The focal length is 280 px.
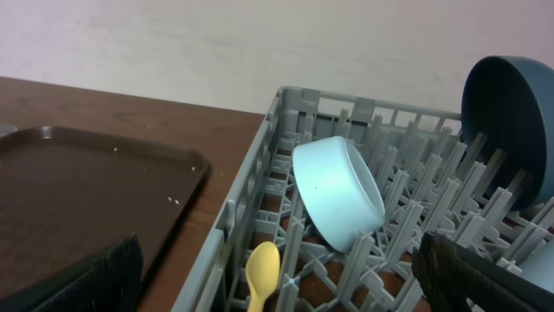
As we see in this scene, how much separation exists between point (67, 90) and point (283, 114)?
19.03 inches

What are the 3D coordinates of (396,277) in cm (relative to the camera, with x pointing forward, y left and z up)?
(28.8, -12.5, -12.7)

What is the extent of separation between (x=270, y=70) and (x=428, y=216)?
39.1cm

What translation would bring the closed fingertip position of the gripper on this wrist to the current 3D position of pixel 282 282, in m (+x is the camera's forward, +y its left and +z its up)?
(0.152, -0.007, -0.077)

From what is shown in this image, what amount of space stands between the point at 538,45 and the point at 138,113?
76.0 cm

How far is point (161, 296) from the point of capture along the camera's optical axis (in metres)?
0.25

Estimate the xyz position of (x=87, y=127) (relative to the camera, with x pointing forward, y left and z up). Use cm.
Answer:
(48.0, 32.1, 4.6)

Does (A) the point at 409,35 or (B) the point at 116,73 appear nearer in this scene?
(A) the point at 409,35

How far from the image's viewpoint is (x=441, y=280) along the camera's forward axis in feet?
0.26

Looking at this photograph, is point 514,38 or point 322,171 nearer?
point 322,171

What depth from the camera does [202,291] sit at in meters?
0.16

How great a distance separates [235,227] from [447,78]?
0.53 meters

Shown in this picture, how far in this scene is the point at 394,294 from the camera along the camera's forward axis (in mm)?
275

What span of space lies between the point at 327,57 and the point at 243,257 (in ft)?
1.39

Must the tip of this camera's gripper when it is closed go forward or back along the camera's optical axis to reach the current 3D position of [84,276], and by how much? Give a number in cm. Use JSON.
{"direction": "back", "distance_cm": 2.8}

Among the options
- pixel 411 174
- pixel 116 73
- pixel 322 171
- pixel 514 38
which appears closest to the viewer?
pixel 322 171

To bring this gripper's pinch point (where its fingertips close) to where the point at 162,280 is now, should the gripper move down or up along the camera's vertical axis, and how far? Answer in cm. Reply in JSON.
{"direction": "down", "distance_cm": 8.3}

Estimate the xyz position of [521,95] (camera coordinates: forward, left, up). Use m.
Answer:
(0.362, -0.321, 0.077)

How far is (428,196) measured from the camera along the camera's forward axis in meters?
0.38

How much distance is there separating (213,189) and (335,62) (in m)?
0.35

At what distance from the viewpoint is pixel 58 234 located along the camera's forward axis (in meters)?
0.29

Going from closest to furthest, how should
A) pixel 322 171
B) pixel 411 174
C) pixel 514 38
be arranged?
pixel 322 171, pixel 411 174, pixel 514 38

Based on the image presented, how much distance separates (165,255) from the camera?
285 millimetres

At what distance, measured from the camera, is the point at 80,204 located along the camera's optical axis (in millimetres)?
326

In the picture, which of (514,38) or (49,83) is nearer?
(514,38)

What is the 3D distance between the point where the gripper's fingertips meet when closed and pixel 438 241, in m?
0.05

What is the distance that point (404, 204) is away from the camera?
38.4cm
